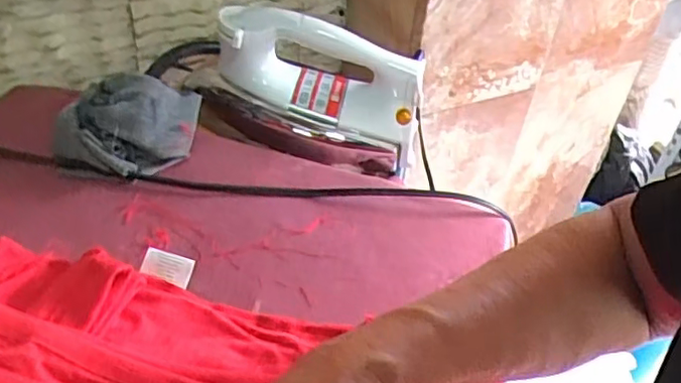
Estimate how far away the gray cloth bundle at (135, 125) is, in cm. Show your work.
Edges: (55, 124), (197, 124)
Actual span ~ 11.5 cm
Span in the image = 197 - 55 = 142 px
Focal length ~ 640 px
Depth = focal length * actual span / span in the image = 640 * 11.5 / 142 = 51.8 cm
